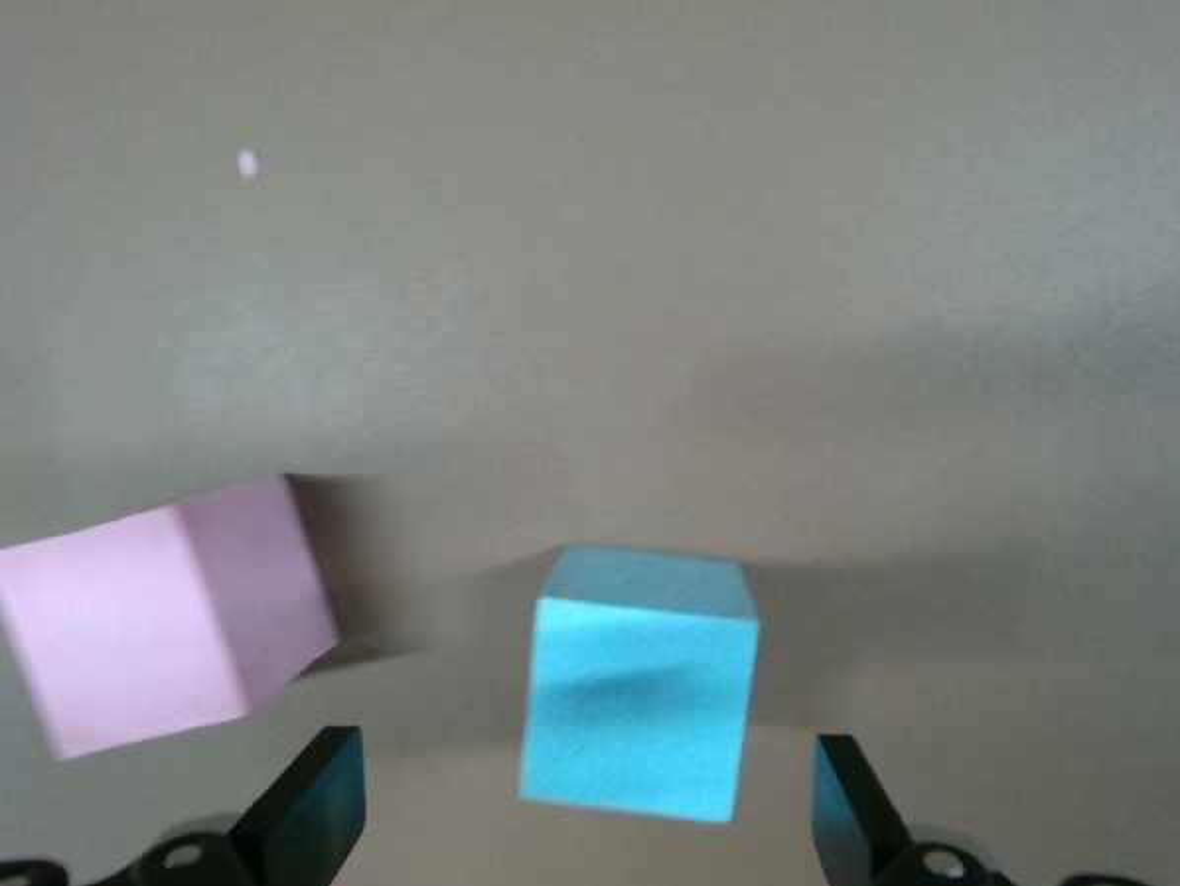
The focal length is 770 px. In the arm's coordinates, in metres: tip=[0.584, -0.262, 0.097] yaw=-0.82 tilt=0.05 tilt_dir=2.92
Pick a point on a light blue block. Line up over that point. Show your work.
Light blue block: at (642, 683)
Where the gripper would land: (606, 693)
Error right in the image: about 0.010 m
Error up in the image: about 0.002 m
Image right, in the arm's axes = (cos(yaw), sin(yaw)) = (cos(-0.82), sin(-0.82)) = (0.682, -0.731)
Image up, in the arm's axes = (-sin(yaw), cos(yaw)) = (0.731, 0.682)
Move = error right * image right + error up * image up = 0.010 * (0.682, -0.731) + 0.002 * (0.731, 0.682) = (0.008, -0.006) m
New position = tip + move = (0.584, -0.262) + (0.008, -0.006) = (0.592, -0.268) m
Length of the move = sqrt(0.008^2 + (-0.006)^2) = 0.010 m
Lined up to begin with (within 0.02 m)? 0.010 < 0.02, so yes
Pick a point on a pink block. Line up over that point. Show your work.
Pink block: at (168, 612)
Where the gripper would land: (606, 693)
Error right in the image: about -0.122 m
Error up in the image: about 0.022 m
Image right, in the arm's axes = (cos(yaw), sin(yaw)) = (cos(-0.82), sin(-0.82)) = (0.682, -0.731)
Image up, in the arm's axes = (-sin(yaw), cos(yaw)) = (0.731, 0.682)
Move = error right * image right + error up * image up = -0.122 * (0.682, -0.731) + 0.022 * (0.731, 0.682) = (-0.067, 0.104) m
New position = tip + move = (0.584, -0.262) + (-0.067, 0.104) = (0.517, -0.158) m
Length of the move = sqrt((-0.067)^2 + 0.104^2) = 0.124 m
Lined up to begin with (within 0.02 m)? 0.124 >= 0.02, so no
